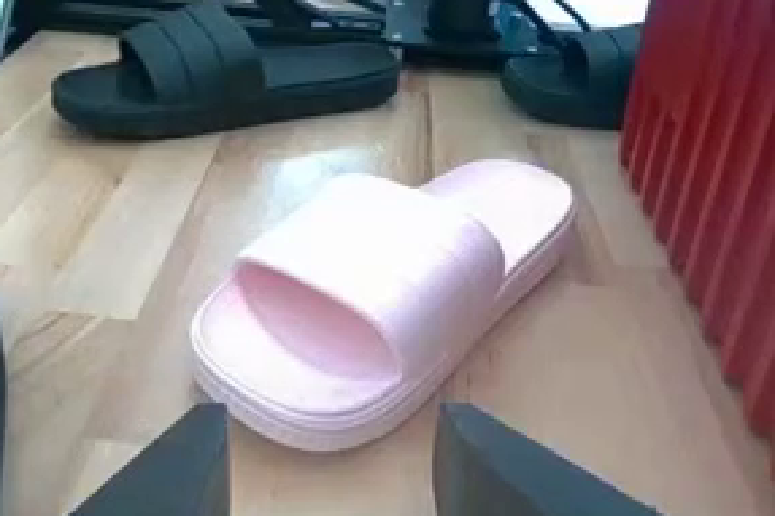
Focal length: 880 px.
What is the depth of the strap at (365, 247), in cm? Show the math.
Physical size ≈ 8.9 cm
Opposite edges: (302, 206), (479, 321)
Size in pixels = √((479 - 302)² + (321 - 206)²) = 211 px
Depth = focal length · physical size / size in pixels = 880 · 8.9 / 211 = 37.1 cm
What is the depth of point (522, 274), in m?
0.41
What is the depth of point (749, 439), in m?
0.34
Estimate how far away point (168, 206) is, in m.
0.50
